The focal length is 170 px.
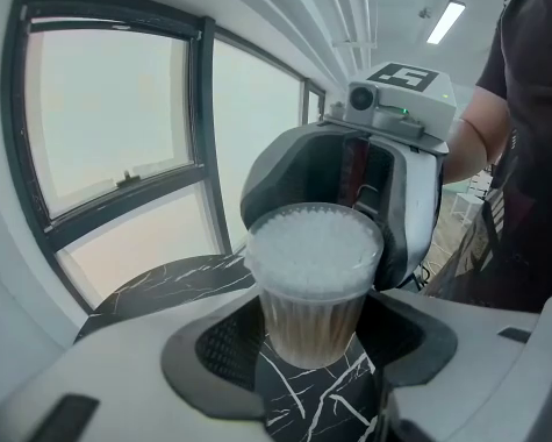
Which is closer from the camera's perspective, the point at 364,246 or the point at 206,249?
the point at 364,246

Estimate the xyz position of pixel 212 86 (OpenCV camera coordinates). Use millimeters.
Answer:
(-378, -716, 799)

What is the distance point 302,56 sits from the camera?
1104 mm

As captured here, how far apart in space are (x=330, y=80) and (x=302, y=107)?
544 mm

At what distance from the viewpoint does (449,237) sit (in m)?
1.624

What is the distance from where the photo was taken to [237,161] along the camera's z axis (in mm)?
1289

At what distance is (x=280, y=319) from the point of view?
0.281 feet

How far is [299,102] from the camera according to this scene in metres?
1.942

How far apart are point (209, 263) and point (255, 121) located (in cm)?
120.5

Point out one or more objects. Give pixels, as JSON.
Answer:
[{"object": "large window", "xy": [108, 140]}]

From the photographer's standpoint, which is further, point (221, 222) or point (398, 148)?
point (221, 222)

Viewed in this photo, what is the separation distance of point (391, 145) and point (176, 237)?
115.2 cm

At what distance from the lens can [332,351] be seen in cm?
9.4

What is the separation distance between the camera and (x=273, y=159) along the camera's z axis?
92 millimetres

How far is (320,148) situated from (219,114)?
45.90 inches

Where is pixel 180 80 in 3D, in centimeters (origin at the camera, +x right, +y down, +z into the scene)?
(-53.3, -70.9, 72.5)

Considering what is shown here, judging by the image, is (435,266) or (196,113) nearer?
(196,113)

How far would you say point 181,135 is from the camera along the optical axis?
875 mm
